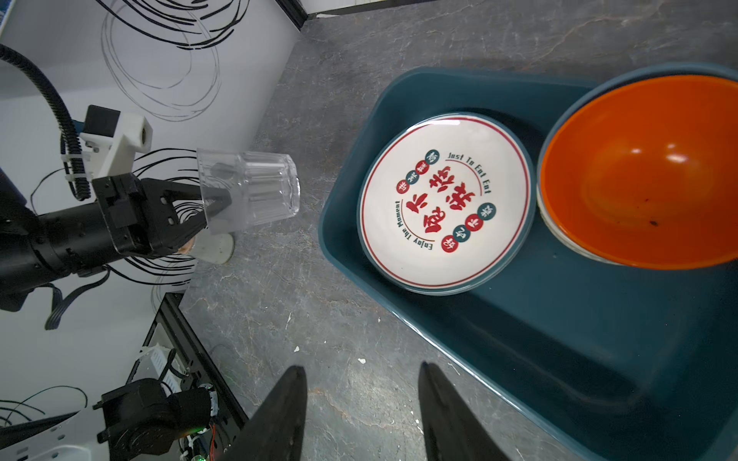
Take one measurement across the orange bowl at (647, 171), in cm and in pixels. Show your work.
Actual size ≈ 12.0 cm
Edges: (637, 70), (637, 267)
Size in the image = 267 − 70 = 197 px
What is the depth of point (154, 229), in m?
0.254
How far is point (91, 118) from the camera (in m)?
0.253
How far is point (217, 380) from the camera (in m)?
0.471
